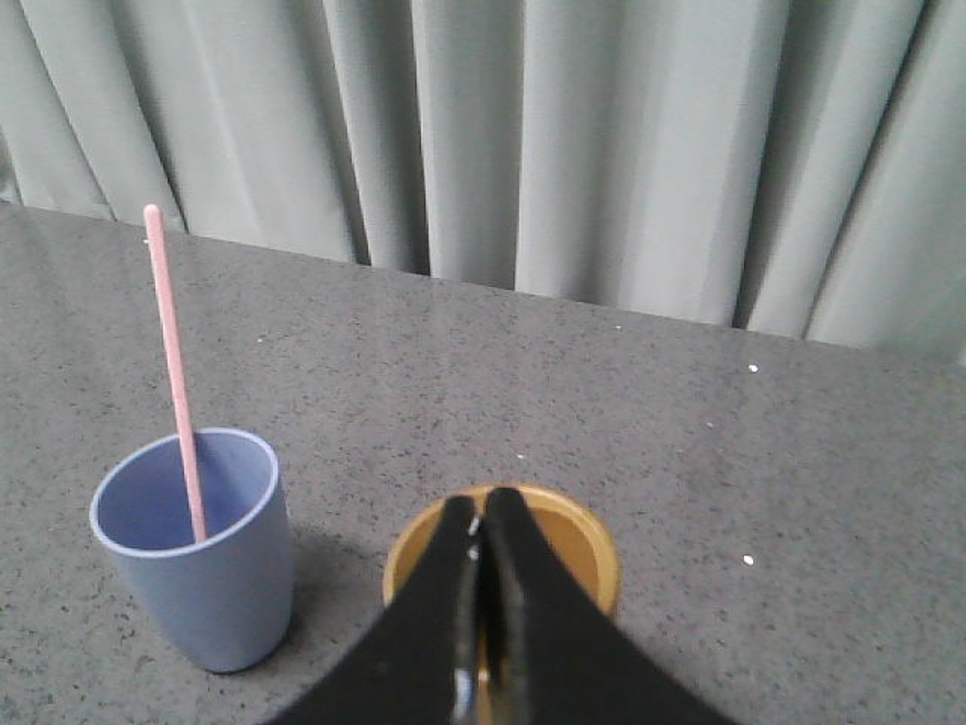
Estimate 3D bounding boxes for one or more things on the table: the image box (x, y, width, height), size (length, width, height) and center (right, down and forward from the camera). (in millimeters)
- light blue cup: [89, 427, 205, 245], [75, 74, 107], [-127, 97, 355] mm

